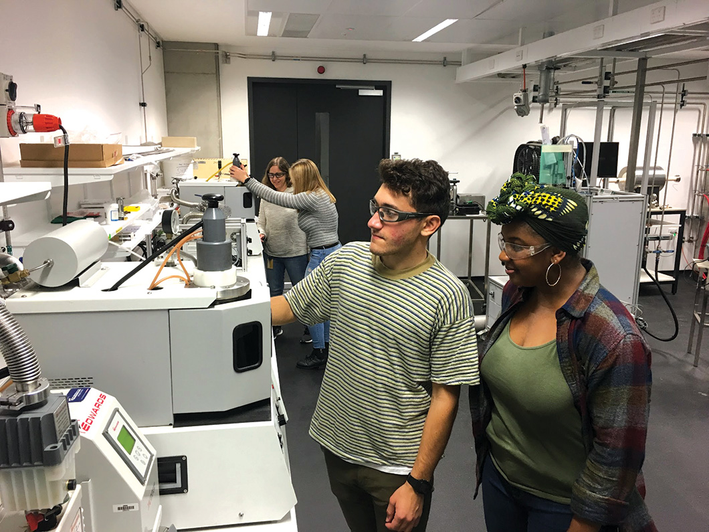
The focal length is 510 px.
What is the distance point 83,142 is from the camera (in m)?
2.08

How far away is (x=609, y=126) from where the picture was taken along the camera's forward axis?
17.5 ft

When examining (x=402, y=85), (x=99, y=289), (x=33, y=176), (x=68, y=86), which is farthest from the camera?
(x=402, y=85)

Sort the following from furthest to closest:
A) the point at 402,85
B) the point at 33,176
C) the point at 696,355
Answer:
the point at 402,85 > the point at 696,355 > the point at 33,176

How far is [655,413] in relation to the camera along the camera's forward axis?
3176 millimetres

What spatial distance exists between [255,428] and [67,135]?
1049 millimetres

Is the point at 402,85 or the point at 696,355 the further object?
the point at 402,85

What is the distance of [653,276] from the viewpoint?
560 centimetres

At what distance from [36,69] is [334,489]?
6.50 feet

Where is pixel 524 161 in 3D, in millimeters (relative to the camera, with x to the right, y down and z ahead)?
(1488, -912, 4480)

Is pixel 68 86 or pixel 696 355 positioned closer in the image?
pixel 68 86

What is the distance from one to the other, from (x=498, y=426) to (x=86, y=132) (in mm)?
1954

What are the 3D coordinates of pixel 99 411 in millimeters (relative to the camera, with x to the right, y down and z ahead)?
(-472, 269, 951)

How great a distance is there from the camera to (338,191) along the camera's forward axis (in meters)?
6.06

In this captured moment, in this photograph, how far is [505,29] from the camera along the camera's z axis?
427cm

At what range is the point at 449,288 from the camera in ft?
4.06

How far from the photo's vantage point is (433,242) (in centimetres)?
606

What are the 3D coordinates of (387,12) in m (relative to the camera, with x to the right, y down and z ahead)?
(0.24, -1.81, 3.67)

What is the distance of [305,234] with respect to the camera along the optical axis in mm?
3785

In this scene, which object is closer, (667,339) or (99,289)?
(99,289)

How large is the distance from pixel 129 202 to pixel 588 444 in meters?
2.93

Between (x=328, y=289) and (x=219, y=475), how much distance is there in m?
0.54

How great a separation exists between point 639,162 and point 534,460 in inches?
247
